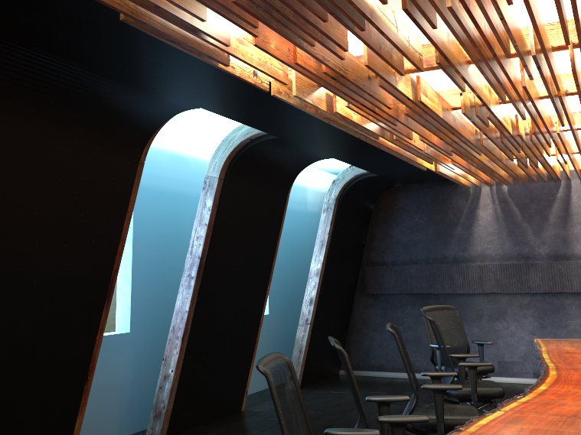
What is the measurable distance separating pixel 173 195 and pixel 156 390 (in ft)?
7.67

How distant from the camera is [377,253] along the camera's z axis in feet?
37.8

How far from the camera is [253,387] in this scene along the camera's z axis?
395 inches

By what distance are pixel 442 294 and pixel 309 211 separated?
2.72 metres

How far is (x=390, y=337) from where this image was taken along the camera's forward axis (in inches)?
447

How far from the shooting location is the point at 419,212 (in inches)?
443

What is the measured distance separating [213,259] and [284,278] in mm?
3864

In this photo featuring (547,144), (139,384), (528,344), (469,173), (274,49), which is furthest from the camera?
(528,344)

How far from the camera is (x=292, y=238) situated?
11.5m

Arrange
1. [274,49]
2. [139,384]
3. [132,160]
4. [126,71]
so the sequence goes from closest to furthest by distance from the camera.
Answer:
1. [274,49]
2. [126,71]
3. [132,160]
4. [139,384]

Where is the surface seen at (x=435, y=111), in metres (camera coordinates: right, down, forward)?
(1.21, -0.87, 5.52)

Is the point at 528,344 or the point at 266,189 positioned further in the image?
the point at 528,344

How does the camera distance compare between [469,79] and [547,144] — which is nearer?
[469,79]

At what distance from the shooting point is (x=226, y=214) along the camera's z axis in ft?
24.3

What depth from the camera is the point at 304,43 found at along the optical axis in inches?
150

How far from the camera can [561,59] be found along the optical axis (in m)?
6.25

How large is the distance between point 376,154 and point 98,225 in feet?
12.3

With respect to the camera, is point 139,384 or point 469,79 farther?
point 139,384

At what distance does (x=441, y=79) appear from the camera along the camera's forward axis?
6.82m

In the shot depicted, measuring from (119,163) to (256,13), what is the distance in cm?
278

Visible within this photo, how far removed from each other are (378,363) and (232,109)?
22.4ft

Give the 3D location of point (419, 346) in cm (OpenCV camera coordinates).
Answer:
(205, 202, 1114)

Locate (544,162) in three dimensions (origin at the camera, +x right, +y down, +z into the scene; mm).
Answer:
(3276, -715, 8722)
